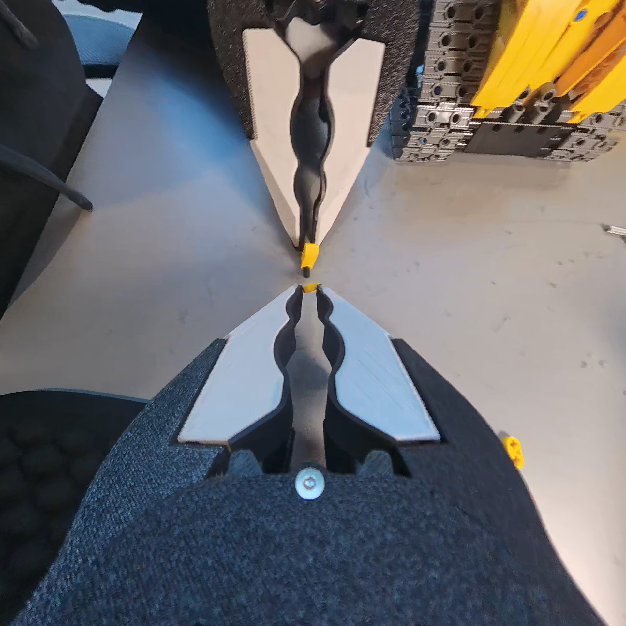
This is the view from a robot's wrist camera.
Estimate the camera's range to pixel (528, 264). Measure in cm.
Pixel (528, 264) sits about 18.7 centimeters away.

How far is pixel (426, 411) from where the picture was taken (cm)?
Its depth is about 7.0 centimeters.

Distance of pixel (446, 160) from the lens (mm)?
Around 211 millimeters.

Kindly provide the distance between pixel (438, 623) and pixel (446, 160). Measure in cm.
Roughly 25.6 centimeters.

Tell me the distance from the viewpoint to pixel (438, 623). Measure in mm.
37 millimeters from the camera.

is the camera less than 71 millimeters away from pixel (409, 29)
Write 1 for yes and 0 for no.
0

